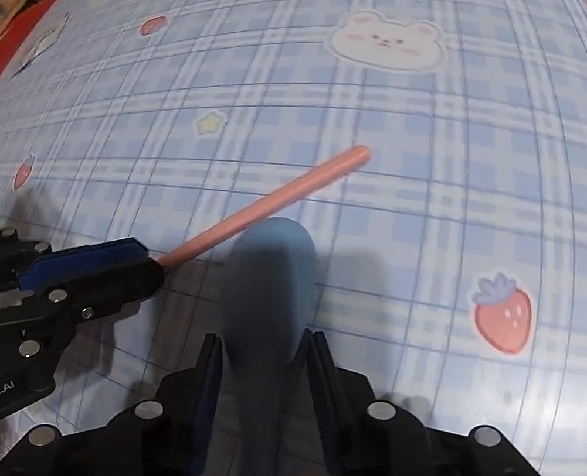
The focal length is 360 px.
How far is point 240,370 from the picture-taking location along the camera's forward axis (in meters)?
0.126

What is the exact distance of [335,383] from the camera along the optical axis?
0.292 ft

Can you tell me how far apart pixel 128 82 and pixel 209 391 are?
0.730 feet

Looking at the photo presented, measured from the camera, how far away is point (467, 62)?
0.512 ft

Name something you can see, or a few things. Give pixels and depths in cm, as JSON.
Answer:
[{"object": "dusty-blue spoon", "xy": [264, 330], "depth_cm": 12.3}]

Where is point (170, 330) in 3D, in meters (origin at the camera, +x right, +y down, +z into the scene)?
(-0.053, 0.040, 0.147)

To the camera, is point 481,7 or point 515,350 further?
point 481,7

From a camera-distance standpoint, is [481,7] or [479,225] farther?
[481,7]

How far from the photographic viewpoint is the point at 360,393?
0.086 metres

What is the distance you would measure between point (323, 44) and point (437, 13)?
75 mm

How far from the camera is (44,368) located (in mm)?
86

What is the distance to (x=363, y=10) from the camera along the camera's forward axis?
186mm

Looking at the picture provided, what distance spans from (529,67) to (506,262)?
112mm

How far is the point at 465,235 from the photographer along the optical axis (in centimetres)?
13.0

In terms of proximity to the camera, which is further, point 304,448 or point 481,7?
point 481,7

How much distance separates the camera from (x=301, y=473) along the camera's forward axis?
0.114m

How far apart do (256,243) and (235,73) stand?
0.114 m

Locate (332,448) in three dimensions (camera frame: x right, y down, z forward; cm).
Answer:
(1.0, 4.9, 7.3)
